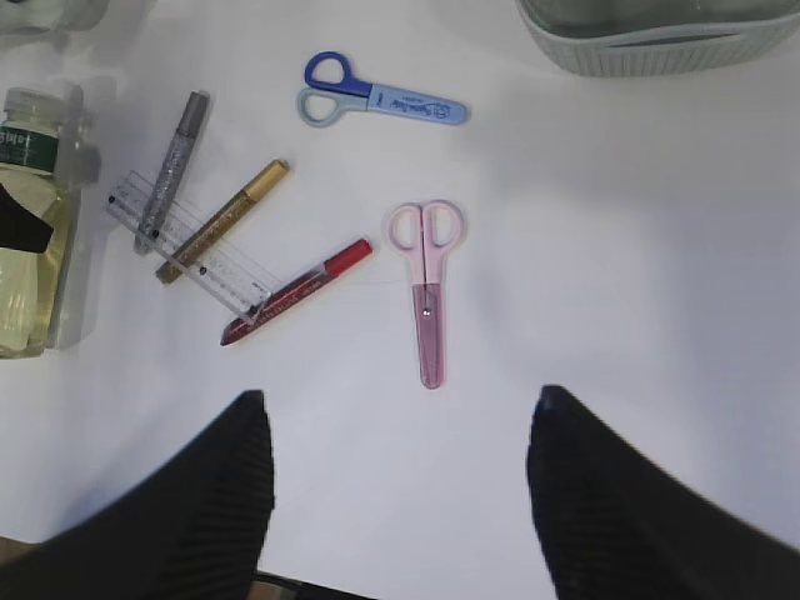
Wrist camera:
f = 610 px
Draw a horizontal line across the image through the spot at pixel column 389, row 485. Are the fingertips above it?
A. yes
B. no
A.
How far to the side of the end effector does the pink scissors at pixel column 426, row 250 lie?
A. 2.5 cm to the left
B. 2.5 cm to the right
B.
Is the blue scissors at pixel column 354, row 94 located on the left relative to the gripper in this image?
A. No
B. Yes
B.
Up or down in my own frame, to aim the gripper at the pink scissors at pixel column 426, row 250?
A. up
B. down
B.
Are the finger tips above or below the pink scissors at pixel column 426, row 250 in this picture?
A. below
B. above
A.
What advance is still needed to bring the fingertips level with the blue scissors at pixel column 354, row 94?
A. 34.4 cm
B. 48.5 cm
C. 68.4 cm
A.
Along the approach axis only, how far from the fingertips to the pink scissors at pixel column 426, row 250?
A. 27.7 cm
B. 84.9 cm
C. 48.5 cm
A.
